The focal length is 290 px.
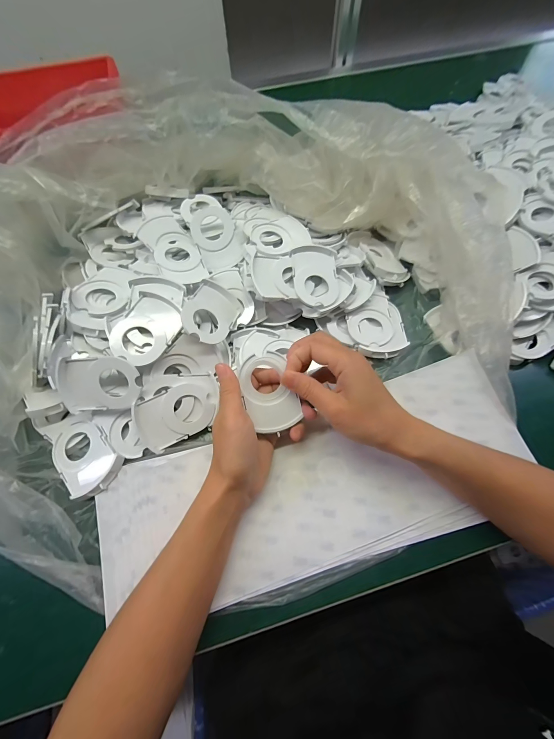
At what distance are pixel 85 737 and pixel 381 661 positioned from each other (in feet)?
0.869

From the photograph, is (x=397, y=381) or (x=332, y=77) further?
(x=332, y=77)

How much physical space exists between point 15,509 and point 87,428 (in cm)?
8.6

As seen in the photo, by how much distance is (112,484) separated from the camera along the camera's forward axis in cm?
29.6

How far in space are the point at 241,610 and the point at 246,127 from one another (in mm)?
508

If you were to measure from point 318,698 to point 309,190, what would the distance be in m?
0.552

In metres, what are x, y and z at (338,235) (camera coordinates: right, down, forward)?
(0.084, -0.184, 0.400)

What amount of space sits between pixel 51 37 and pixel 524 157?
3.706ft

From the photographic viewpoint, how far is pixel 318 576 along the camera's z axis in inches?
10.29

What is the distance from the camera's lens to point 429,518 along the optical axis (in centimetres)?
27.8

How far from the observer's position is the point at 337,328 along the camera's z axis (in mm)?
358

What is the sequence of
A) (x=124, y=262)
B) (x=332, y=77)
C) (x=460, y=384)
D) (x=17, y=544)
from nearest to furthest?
(x=17, y=544) < (x=460, y=384) < (x=124, y=262) < (x=332, y=77)

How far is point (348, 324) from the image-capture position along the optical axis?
35.4cm

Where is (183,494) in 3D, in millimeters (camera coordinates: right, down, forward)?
(-95, 125, 293)

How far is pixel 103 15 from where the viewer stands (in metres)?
0.749

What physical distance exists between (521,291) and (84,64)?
77.8 centimetres

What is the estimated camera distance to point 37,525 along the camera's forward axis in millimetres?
262

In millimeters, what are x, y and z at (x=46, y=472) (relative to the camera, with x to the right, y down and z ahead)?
(-247, 110, 312)

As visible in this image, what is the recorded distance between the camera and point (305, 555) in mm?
267

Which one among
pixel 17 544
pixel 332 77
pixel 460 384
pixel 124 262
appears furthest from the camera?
pixel 332 77

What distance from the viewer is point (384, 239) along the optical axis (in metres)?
0.429

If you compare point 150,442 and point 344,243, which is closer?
point 150,442

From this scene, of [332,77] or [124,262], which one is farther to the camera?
[332,77]
